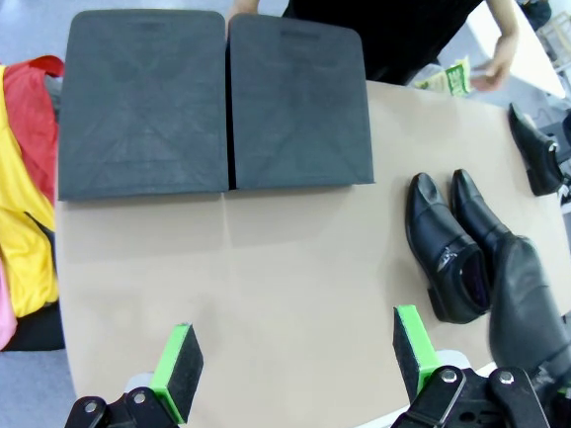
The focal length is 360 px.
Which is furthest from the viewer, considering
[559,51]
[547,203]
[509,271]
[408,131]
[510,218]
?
[559,51]

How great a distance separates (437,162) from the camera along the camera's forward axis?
67.3 cm

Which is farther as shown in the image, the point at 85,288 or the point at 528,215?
the point at 528,215

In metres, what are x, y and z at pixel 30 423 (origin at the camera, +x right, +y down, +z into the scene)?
(-1.014, 0.814, 0.970)

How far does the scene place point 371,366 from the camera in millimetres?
514

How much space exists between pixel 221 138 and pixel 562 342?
474 millimetres

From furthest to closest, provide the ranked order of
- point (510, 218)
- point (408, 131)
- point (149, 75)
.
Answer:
1. point (510, 218)
2. point (408, 131)
3. point (149, 75)

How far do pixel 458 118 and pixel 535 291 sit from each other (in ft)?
1.76

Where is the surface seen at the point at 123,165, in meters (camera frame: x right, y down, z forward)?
(-0.192, -0.058, 0.395)

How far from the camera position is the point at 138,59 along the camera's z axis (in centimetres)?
39.7

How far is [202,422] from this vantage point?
409mm

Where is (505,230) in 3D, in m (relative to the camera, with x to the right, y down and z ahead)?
(0.399, 0.028, 0.566)

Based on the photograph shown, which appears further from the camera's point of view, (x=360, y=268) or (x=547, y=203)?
(x=547, y=203)

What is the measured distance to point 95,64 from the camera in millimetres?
376

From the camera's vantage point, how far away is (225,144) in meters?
0.44

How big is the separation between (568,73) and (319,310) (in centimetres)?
334.5

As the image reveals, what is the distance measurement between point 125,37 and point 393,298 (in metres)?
0.55

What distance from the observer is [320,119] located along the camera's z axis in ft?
1.62

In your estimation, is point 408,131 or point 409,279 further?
point 408,131

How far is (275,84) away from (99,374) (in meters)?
0.45

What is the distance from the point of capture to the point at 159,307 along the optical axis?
43.3 cm

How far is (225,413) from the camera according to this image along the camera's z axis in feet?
1.39

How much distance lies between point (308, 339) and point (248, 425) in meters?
0.15
